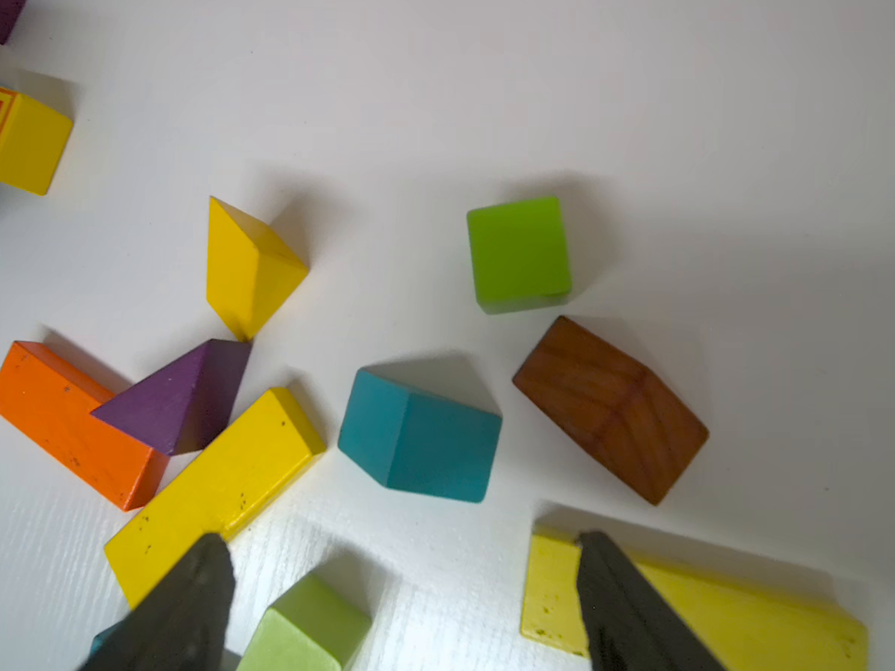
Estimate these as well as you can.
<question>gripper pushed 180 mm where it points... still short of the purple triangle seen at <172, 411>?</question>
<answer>no</answer>
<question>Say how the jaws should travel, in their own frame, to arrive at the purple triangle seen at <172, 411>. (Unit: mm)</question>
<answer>left by 82 mm, down by 34 mm and forward by 81 mm</answer>
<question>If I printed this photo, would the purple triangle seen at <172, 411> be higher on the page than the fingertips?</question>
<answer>yes</answer>
